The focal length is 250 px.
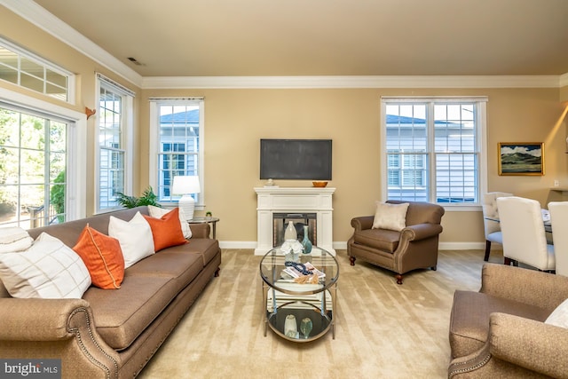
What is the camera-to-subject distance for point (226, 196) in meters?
4.34

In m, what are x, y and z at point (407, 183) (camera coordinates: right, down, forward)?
(2.13, -0.11, 4.37)

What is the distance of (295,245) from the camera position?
2.43m

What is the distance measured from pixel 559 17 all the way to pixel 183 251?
460 cm

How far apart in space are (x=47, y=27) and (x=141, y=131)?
184 cm

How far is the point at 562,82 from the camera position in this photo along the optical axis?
4.19m

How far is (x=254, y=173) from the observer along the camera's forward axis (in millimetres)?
4324

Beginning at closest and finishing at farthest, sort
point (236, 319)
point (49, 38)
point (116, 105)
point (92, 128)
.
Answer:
point (236, 319), point (49, 38), point (92, 128), point (116, 105)

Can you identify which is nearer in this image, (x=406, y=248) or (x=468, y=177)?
(x=406, y=248)

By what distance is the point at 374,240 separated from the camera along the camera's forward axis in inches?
127

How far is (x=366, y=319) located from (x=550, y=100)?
501 centimetres

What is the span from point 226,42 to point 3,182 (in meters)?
2.72

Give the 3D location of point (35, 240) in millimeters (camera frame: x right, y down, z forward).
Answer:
(-1584, 329, 1620)

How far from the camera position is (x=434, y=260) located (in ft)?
10.7

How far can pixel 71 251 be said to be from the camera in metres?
1.59

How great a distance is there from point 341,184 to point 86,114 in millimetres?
3717

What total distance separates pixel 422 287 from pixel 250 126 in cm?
338

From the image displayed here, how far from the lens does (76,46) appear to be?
3.02 m

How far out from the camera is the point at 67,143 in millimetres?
3045

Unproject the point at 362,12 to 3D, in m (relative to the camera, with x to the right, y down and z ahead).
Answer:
(0.80, -1.81, 2.59)

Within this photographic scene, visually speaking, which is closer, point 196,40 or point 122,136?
point 196,40

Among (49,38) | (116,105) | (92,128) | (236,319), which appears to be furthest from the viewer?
(116,105)

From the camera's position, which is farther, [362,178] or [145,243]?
[362,178]
